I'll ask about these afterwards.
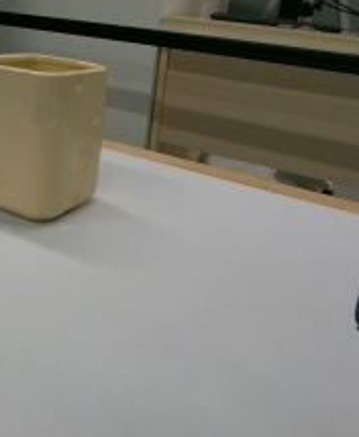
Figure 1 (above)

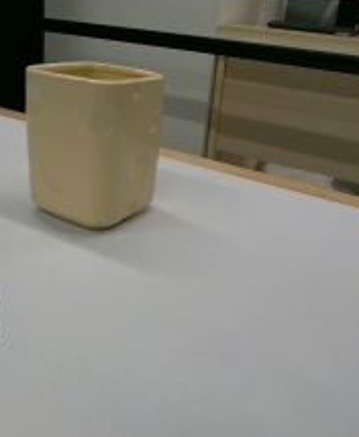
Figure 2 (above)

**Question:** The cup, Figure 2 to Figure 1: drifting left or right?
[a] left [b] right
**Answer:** [a] left

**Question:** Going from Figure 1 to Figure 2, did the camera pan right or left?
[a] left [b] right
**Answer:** [a] left

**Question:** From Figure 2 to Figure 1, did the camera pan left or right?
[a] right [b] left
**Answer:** [a] right

